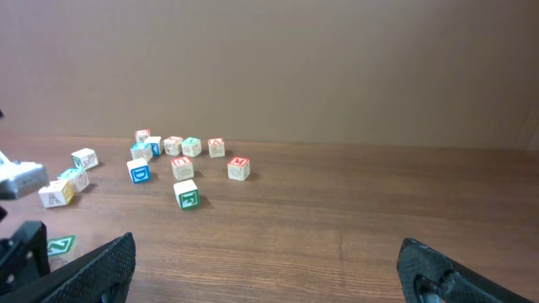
Input: Sweeping your eyes left to right across the picture, which one do you see second, the pale cube at (56,193) or the arch-letter cube at (238,164)? Answer in JSON.
Output: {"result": "the arch-letter cube"}
Input: If the pale cube at (56,193) were moved slightly rightward in the frame, would it get farther from the arch-letter cube at (238,164) in the image? Answer in JSON.
Output: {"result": "no"}
